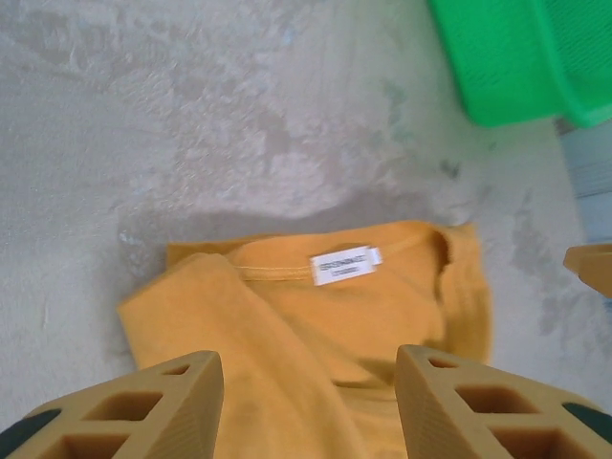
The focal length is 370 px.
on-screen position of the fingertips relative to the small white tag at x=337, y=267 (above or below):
Below.
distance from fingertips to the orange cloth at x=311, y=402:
4 inches.
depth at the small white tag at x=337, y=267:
9 inches.
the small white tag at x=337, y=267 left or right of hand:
Right.
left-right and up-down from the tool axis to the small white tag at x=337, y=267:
1 inch to the right, 2 inches down.
